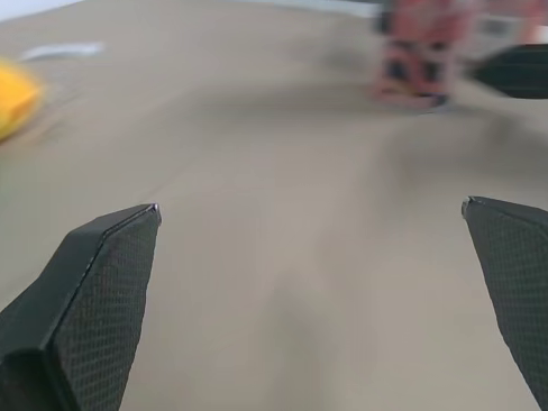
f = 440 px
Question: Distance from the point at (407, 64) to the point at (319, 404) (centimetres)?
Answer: My estimate is 25.9cm.

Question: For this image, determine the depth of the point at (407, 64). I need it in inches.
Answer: The point at (407, 64) sits about 12.6in away.

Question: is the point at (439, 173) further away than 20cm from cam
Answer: Yes.

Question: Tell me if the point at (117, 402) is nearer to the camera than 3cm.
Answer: No.

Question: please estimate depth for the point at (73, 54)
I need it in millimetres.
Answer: 446mm.

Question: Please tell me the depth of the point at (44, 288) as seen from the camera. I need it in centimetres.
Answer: Somewhere near 6.4cm.

